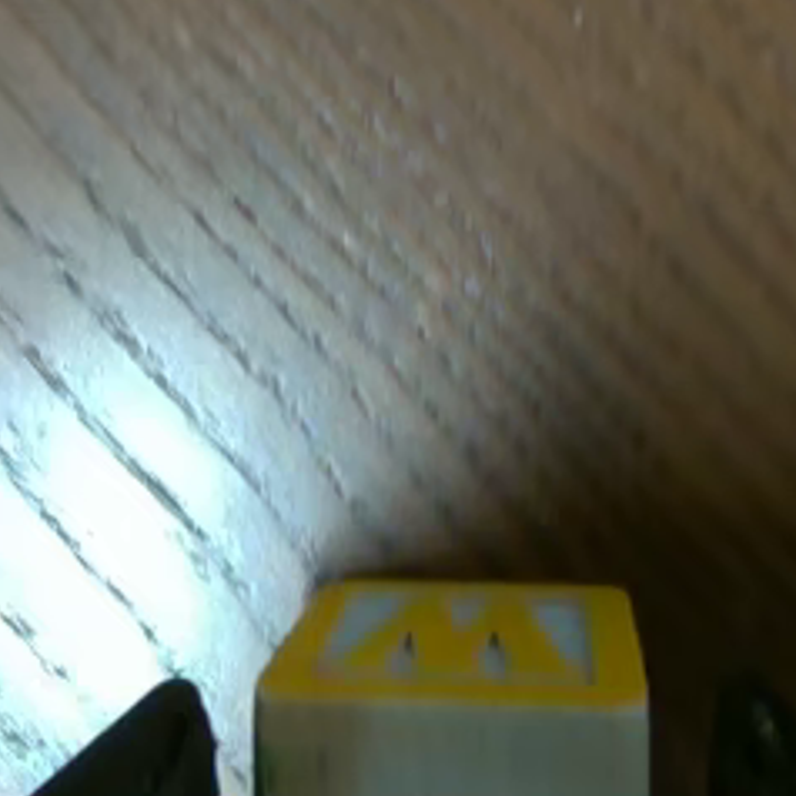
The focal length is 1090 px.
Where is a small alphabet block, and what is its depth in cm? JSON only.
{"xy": [456, 790], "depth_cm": 8.0}
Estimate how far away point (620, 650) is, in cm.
8.9
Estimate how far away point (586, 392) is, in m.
0.10
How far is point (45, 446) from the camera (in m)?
0.11
